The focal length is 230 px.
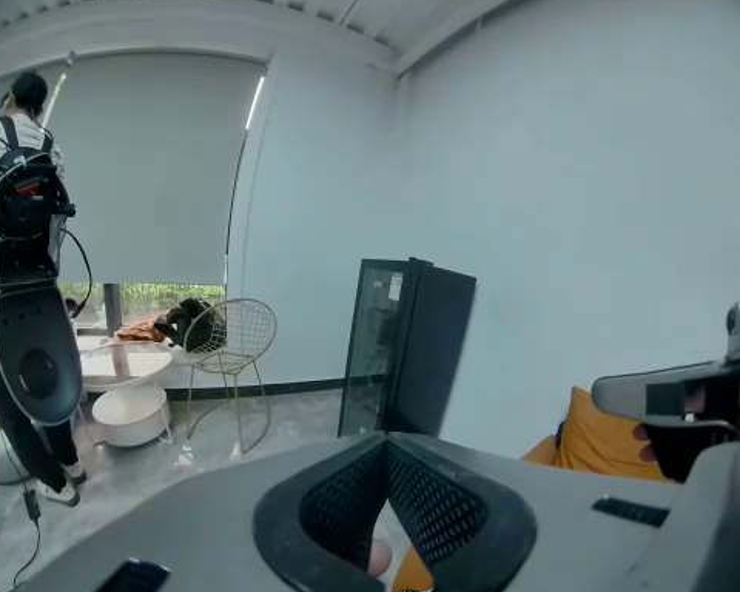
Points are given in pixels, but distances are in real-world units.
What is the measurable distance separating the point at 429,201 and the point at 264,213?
1034 mm

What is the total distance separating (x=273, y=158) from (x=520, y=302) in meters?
1.628

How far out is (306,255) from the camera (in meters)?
1.566

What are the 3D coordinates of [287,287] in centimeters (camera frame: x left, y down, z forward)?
(55.8, -6.3, 154.3)

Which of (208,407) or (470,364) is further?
(208,407)

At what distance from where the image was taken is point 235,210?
1.328 meters

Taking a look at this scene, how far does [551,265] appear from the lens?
73.1 cm

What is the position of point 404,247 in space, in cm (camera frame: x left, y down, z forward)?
(-23.2, -33.0, 155.3)

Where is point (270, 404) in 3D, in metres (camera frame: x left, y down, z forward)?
(0.698, 0.740, 1.443)

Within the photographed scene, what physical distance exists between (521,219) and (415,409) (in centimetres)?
93.8

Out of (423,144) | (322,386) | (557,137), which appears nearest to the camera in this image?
(557,137)

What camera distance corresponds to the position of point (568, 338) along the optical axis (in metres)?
0.646

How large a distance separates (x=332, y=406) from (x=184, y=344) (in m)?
1.035

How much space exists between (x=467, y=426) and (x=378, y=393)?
0.498 m

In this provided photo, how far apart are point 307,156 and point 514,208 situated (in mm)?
1315

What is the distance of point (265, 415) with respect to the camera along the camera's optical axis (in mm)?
1312

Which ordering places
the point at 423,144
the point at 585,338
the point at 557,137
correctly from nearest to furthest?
the point at 585,338, the point at 557,137, the point at 423,144

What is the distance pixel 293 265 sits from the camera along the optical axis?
1543 millimetres

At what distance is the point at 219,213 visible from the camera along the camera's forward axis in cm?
136.4

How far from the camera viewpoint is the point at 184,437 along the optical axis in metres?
0.952

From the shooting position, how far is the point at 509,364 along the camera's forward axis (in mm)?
836

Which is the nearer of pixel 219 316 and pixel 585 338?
pixel 585 338

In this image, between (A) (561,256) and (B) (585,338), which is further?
(A) (561,256)
